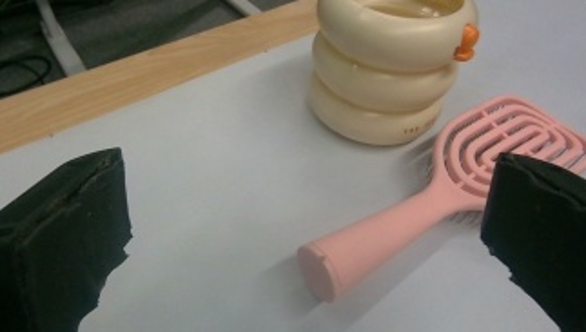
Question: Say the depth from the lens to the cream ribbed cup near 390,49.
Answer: 231 mm

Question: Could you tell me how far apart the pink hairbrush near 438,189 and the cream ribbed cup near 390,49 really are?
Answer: 87 mm

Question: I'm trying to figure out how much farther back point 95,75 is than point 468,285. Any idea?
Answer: 135 mm

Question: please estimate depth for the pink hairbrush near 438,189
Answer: 239 mm

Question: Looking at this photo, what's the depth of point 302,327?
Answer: 203 mm

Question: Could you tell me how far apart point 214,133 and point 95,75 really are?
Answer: 160 mm

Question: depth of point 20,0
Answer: 1547 mm

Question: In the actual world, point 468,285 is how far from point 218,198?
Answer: 155 mm

